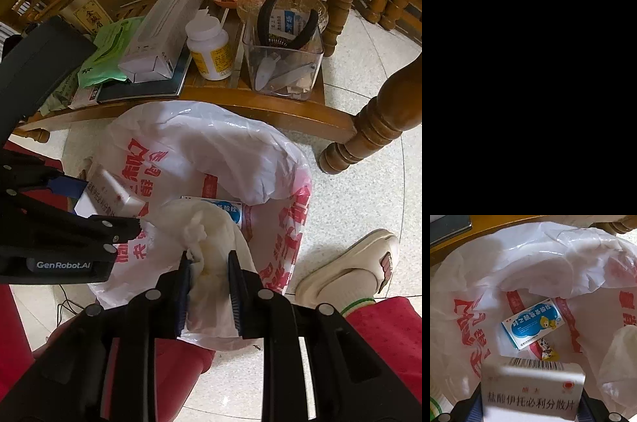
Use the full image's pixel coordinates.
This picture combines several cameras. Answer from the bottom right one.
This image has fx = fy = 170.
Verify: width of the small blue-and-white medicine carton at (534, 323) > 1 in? yes
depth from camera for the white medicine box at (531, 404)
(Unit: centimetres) 9.3 cm
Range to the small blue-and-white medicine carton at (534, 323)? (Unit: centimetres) 30.5 cm
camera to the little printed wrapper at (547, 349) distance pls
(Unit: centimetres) 33.7 cm
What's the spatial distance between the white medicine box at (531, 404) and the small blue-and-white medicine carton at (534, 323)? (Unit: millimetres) 223 mm
